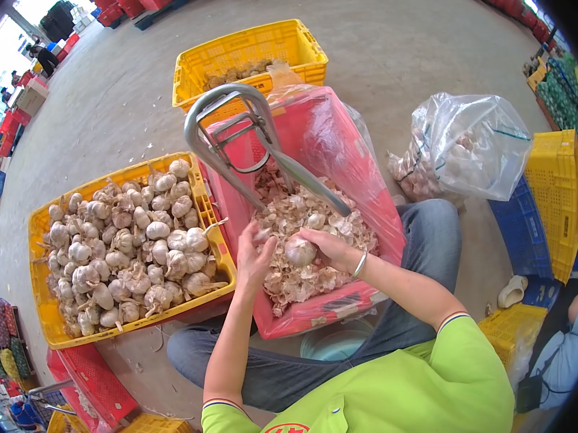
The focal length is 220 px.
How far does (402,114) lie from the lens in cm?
94.4

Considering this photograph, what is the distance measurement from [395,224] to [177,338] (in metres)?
0.557

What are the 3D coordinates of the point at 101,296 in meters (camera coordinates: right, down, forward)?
(-0.397, 0.170, 0.324)

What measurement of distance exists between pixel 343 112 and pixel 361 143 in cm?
11.5

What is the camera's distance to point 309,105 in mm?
625

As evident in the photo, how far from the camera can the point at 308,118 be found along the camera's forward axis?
0.630 m

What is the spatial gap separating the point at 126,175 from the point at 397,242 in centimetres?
73.9

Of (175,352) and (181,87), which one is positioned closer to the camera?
(175,352)

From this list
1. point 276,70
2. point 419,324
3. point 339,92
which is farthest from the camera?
point 339,92

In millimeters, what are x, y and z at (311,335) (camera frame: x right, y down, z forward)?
(83, 416, 697)

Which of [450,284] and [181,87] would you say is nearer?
[450,284]

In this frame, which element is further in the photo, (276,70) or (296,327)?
(276,70)

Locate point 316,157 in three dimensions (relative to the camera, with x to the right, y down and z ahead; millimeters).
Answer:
(86, -182, 664)

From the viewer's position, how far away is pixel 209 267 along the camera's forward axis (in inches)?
19.73

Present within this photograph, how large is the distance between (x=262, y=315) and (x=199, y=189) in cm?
34.9

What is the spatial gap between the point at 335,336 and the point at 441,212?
449mm

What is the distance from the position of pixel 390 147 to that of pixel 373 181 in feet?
1.601

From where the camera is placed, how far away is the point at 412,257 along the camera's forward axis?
380 millimetres

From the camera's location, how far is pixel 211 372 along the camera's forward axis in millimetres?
294

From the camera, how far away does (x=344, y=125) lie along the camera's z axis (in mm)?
574

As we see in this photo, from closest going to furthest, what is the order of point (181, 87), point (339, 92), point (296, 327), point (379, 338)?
point (379, 338)
point (296, 327)
point (181, 87)
point (339, 92)

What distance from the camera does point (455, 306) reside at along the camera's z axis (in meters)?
0.278

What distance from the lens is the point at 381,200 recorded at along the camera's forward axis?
524 mm
